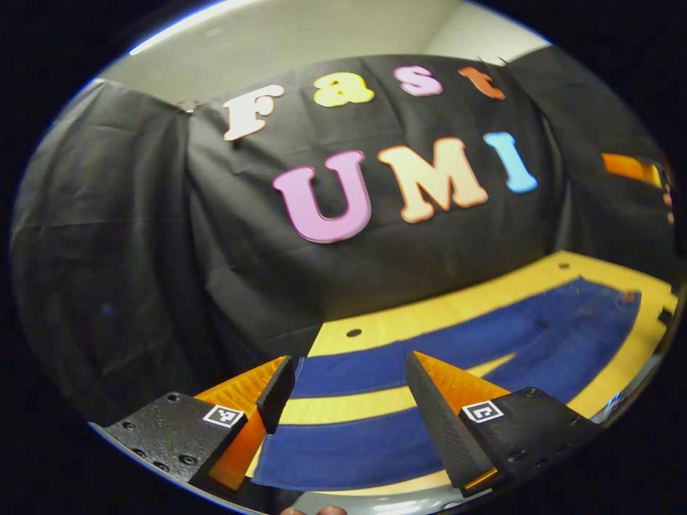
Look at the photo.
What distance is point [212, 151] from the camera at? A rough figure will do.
78 cm
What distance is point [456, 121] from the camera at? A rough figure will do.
70 cm
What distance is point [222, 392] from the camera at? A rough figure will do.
9 cm
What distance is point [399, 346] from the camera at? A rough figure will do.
56 cm
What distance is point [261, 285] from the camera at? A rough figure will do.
89 cm
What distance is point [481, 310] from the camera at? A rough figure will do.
60 cm
